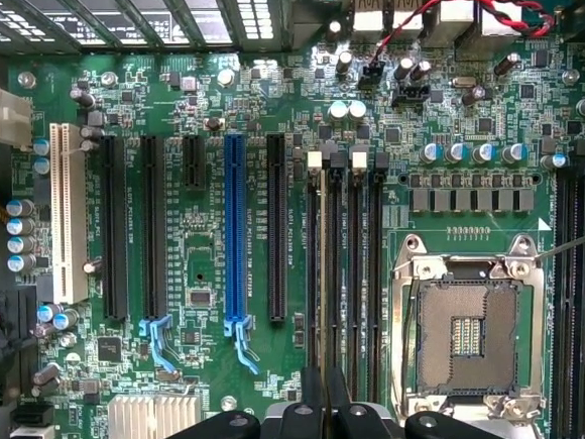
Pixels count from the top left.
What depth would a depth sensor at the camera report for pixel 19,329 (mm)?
190 mm
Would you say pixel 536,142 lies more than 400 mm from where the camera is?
no
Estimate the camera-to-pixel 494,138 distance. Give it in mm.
200 mm
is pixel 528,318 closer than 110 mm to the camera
no
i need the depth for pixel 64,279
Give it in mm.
190 mm
